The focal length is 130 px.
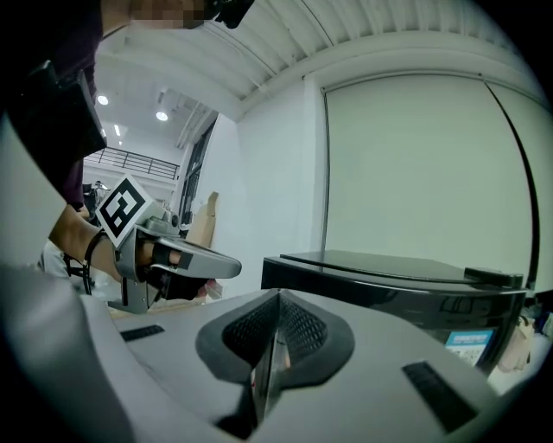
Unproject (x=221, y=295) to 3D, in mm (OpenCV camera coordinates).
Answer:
(-677, 820, 1361)

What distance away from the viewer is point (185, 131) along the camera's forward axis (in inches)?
173.37

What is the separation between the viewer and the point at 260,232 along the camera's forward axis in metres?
1.04

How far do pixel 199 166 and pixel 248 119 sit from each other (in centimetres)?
320.6

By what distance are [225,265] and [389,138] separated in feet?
3.70

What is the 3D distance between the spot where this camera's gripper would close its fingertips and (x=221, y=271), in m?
0.08

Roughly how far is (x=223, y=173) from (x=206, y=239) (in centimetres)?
91.3

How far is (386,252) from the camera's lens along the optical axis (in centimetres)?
61.8

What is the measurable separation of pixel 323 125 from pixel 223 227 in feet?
4.68

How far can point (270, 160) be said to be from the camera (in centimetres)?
105.7

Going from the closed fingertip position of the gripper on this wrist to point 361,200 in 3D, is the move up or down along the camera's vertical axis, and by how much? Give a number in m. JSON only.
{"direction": "up", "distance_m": 0.212}

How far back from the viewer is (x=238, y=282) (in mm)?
1179

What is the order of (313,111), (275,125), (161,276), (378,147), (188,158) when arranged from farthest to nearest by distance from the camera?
(188,158), (275,125), (313,111), (378,147), (161,276)

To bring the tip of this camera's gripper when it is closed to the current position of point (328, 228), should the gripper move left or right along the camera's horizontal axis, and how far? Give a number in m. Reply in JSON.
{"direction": "right", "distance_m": 0.336}

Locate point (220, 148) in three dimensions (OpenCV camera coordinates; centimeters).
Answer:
(-95.0, -125.5, 184.2)

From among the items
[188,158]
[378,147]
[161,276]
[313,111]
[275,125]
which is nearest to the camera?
[161,276]

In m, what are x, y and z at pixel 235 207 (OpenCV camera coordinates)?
(-0.457, -0.192, 1.318)

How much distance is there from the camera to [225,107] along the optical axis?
1.34 metres

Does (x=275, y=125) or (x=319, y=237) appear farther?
(x=275, y=125)

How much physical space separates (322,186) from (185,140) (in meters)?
7.38

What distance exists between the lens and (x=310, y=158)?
77.6cm

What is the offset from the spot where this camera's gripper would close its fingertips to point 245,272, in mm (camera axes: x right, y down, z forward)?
(-293, 372, 1011)

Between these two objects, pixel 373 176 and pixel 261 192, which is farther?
pixel 261 192

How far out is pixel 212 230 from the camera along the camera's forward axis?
1648 mm

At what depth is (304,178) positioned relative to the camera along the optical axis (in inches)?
31.28

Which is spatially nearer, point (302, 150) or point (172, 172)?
point (302, 150)

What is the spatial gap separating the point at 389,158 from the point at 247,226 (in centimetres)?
119.3
